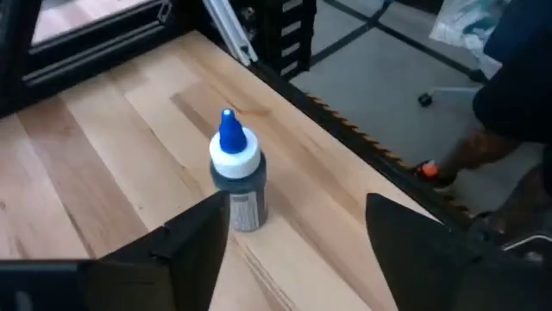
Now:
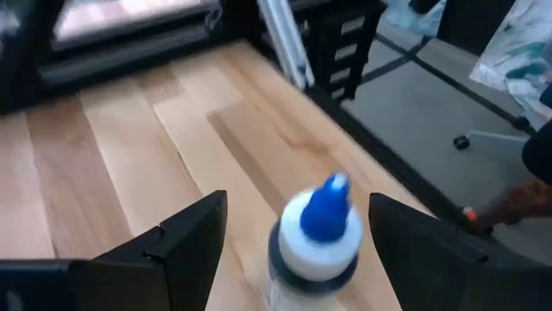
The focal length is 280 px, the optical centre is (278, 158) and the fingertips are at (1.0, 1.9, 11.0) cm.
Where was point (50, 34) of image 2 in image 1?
[27, 40]
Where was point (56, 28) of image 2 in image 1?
[32, 34]
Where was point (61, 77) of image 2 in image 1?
[38, 77]
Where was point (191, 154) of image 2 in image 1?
[162, 129]
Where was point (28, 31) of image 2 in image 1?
[8, 39]
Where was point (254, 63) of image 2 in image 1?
[205, 49]
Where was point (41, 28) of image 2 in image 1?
[20, 35]
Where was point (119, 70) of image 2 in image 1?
[92, 69]
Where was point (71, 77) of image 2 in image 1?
[49, 76]
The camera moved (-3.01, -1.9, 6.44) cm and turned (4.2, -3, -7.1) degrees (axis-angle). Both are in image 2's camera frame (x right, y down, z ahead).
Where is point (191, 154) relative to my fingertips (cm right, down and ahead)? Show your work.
Match in image 1: (162, 129)
Lens distortion: small
With the camera's turn undone = (162, 129) rotated by (-4.2, 3, 7.1) degrees = (183, 137)
Disparity in y = 137 - 154 = -17 px
Pixels from centre = 137 - 158 = -21 px
Depth = (focal length * move down - pixels from centre * move ahead) / disparity = (280 * (-1.9) - (-21) * 6.44) / (-17) = (-532 - (-135.24)) / (-17) = -396.76 / (-17) = 23.3 cm
Right of the camera = (x - centre x) * depth / focal length = (191 - 278) * 23.3 / 280 = -7.2 cm
Down from the camera = (y - centre y) * depth / focal length = (154 - 158) * 23.3 / 280 = -0.3 cm
Offset = (right, down, depth) - fingertips = (-7.2, -0.3, 23.3) - (1.0, 1.9, 11.0) = (-8.2, -2.2, 12.3) cm
Between the fingers? no
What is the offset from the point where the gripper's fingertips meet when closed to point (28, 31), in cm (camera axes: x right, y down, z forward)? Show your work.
Match in image 1: (8, 39)
Lens distortion: small
With the camera's turn undone = (8, 39) rotated by (-4.2, 3, 7.1) degrees = (56, 38)
Disparity in x = 56 - 28 = 28 px
Pixels from centre = 56 - 278 = -222 px
Depth = (focal length * move right - pixels from centre * move ahead) / disparity = (280 * (-3.01) - (-222) * 6.44) / 28 = (-842.8 - (-1429.68)) / 28 = 586.88 / 28 = 21.0 cm
Right of the camera ≈ -19.0 cm
Down from the camera ≈ -9.6 cm
Offset = (right, down, depth) - fingertips = (-19.0, -9.6, 21.0) - (1.0, 1.9, 11.0) = (-20.0, -11.5, 10.0) cm
Between the fingers? no
